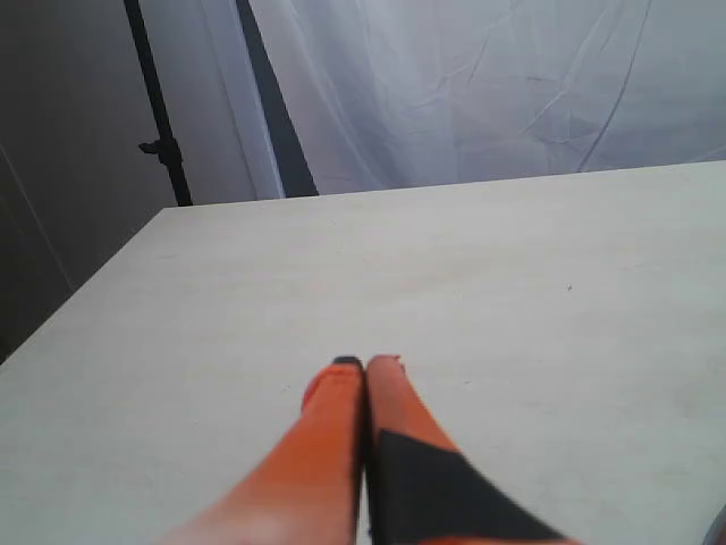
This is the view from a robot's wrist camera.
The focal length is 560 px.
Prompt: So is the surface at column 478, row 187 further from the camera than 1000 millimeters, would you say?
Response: Nope.

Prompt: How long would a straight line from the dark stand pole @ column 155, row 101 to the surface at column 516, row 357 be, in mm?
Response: Around 591 millimeters.

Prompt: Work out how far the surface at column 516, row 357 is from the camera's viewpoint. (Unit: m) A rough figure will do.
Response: Around 0.40 meters.

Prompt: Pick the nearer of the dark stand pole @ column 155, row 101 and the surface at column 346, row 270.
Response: The surface at column 346, row 270.

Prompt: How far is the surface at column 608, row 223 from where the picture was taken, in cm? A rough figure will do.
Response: Around 55 centimeters.

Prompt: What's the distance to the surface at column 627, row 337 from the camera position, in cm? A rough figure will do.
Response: Around 40 centimeters.

